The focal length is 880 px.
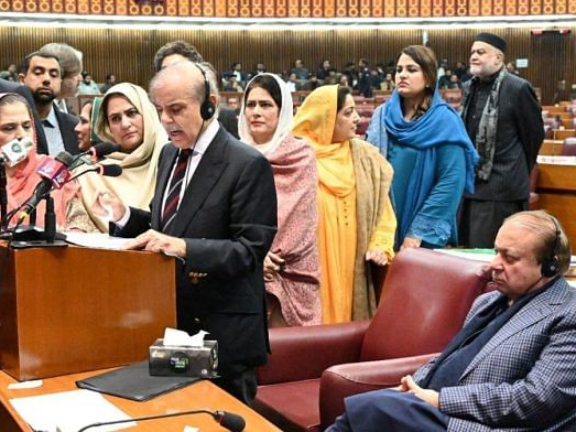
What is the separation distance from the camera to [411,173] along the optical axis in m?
3.72

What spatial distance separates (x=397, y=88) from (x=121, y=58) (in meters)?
14.0

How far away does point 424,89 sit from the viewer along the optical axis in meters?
3.75

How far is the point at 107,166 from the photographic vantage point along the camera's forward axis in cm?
196

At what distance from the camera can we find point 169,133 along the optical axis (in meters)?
2.11

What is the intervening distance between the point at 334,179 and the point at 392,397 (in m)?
1.37

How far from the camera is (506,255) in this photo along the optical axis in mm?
2127

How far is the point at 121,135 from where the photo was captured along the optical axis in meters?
2.93

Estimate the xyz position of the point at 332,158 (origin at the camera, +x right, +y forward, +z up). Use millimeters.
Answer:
(170, 3391, 223)

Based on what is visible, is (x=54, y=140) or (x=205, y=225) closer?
(x=205, y=225)

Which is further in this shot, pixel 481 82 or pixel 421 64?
pixel 481 82

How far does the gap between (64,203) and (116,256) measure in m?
0.94

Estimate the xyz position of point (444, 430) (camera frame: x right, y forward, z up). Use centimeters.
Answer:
(36, 204, -50)

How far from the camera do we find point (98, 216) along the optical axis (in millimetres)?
2557

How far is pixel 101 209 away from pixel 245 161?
0.49m

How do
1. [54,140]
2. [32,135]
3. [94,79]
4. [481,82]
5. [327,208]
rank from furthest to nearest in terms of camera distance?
[94,79]
[481,82]
[54,140]
[327,208]
[32,135]

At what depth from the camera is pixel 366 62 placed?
17.5 meters

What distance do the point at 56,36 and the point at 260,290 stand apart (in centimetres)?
1527

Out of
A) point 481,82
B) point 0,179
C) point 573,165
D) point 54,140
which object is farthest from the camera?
point 573,165

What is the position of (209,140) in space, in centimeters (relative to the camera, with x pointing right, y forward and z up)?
(-19, 213, 18)

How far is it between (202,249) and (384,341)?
1.05m

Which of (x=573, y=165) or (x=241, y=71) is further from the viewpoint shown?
(x=241, y=71)

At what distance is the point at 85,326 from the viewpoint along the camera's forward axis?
192 centimetres
